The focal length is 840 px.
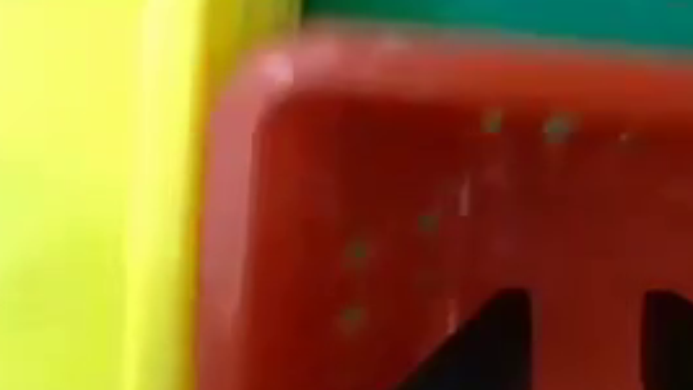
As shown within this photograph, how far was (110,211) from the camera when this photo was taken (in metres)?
0.144

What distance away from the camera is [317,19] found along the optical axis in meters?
0.138

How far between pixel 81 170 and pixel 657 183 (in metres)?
0.091

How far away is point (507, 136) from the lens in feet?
0.414

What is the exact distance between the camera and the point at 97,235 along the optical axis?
0.145 meters

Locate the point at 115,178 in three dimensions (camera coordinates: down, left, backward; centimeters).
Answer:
(-0.3, 3.6, -14.3)

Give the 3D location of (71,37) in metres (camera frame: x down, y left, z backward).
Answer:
(-0.025, 0.042, -0.143)

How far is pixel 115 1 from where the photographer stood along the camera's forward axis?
0.141 metres

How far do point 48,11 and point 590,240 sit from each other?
0.093 meters

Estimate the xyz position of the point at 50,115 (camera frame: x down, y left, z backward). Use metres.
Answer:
(-0.013, 0.046, -0.145)

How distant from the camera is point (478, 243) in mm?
130

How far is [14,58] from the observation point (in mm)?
145

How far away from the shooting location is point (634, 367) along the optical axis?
0.127 meters

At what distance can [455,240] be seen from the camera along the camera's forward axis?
13.0 centimetres
